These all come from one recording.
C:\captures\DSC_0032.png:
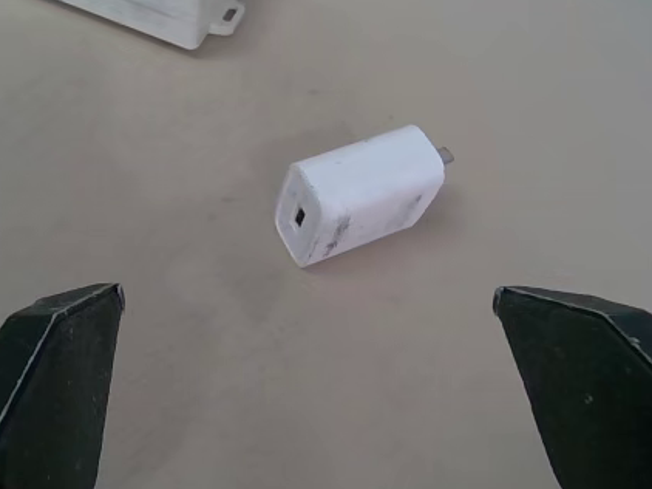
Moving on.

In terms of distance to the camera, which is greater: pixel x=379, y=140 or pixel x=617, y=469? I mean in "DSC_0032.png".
Pixel x=379, y=140.
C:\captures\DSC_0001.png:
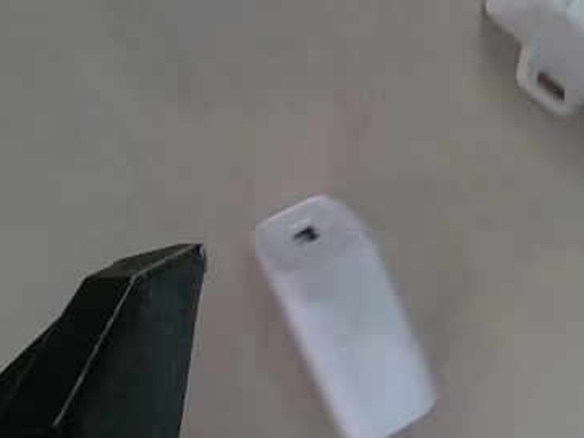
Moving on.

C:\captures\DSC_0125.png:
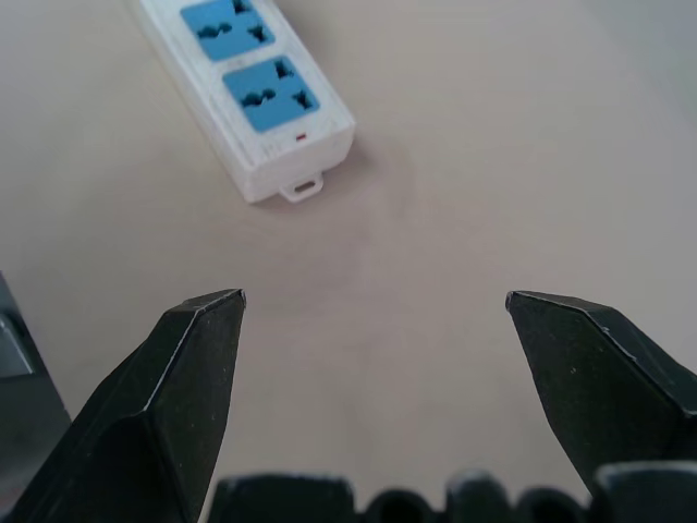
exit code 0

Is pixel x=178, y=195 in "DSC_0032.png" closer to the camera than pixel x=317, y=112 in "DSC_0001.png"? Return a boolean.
False
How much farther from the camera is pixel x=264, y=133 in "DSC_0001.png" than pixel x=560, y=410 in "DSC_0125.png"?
8.1cm.
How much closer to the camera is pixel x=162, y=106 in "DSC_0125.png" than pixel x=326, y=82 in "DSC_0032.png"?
4.8cm.
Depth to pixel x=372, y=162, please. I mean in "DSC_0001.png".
17.4cm.
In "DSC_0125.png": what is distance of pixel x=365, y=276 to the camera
21.7cm.
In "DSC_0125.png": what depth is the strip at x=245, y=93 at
19.8cm.
